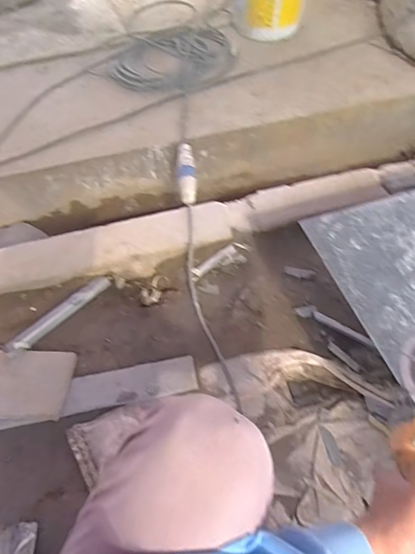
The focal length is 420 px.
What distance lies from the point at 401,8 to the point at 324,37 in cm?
35.2

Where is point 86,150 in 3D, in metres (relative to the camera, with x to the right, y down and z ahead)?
(-0.374, -0.392, 1.299)

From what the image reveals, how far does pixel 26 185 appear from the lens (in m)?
1.288

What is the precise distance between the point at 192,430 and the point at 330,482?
0.524m

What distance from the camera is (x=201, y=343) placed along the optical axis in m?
0.886

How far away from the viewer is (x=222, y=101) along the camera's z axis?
140.7 cm

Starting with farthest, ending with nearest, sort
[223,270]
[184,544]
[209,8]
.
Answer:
1. [209,8]
2. [223,270]
3. [184,544]

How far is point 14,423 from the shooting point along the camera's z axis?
79.4 centimetres

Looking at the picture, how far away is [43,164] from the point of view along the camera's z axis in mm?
1270

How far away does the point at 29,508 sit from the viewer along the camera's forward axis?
742 millimetres

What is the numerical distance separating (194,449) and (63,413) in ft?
1.882

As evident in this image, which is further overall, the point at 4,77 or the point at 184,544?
the point at 4,77

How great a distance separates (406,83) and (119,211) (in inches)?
42.47

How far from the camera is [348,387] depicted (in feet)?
2.713

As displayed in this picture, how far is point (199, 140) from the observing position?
51.33 inches

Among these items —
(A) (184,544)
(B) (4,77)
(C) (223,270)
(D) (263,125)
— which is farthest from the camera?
(B) (4,77)

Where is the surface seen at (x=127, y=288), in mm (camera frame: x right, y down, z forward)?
(-203, 29, 1063)

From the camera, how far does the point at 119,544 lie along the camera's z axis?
30.9 cm

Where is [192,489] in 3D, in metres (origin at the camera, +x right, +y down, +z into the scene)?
(-0.011, 0.159, 0.315)

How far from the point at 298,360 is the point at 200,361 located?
200 mm

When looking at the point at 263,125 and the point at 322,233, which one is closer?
the point at 322,233

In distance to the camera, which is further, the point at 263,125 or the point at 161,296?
the point at 263,125

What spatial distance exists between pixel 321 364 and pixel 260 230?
0.378 metres
